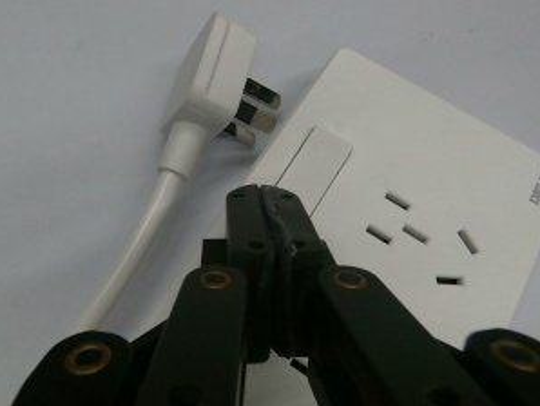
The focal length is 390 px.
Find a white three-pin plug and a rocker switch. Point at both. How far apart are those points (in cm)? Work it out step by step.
White three-pin plug: at (214, 77), depth ~ 11.9 cm
Rocker switch: at (314, 167), depth ~ 12.1 cm
Offset across the image ~ 4.1 cm
Depth offset = 12.1 - 11.9 = 0.2 cm
Distance = sqrt(offset across the image**2 + depth offset**2) = sqrt(4.1**2 + 0.2**2) = 4.1 cm
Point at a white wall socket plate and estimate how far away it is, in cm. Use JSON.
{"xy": [426, 182], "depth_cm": 12.1}
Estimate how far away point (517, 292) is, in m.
0.112
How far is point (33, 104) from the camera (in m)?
0.152
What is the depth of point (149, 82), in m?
0.157
